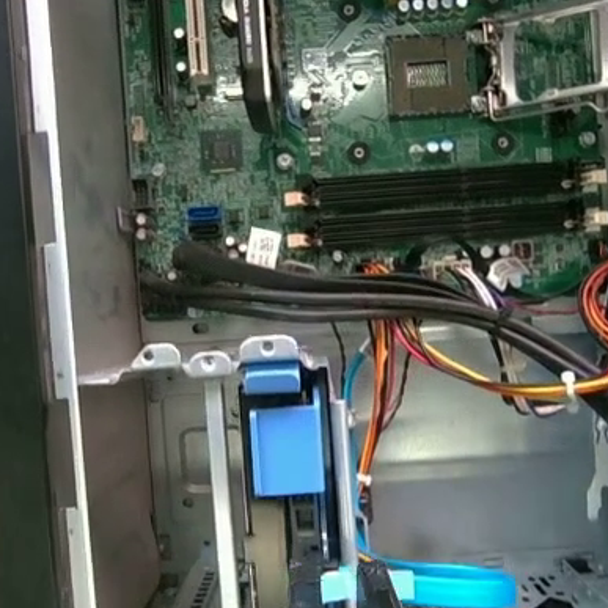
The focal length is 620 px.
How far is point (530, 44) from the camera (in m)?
0.321
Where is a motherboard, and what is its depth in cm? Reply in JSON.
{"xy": [327, 123], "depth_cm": 32.7}
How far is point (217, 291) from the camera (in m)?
0.264
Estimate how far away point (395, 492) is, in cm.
34.9
